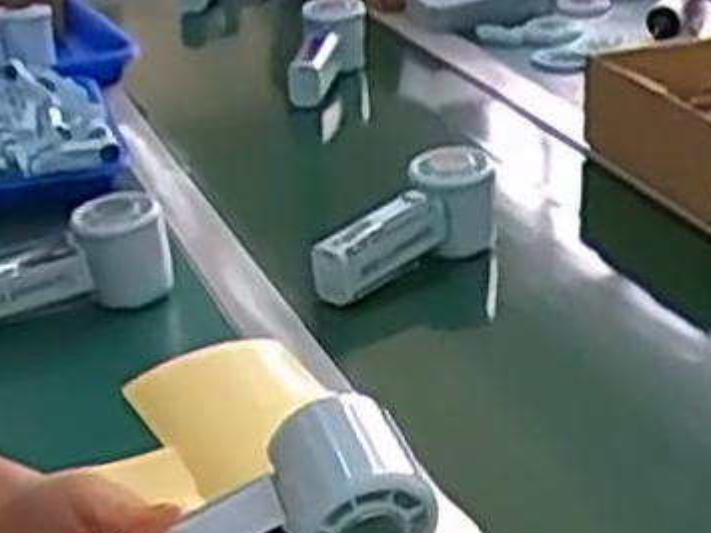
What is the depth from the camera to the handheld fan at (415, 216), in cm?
92.9
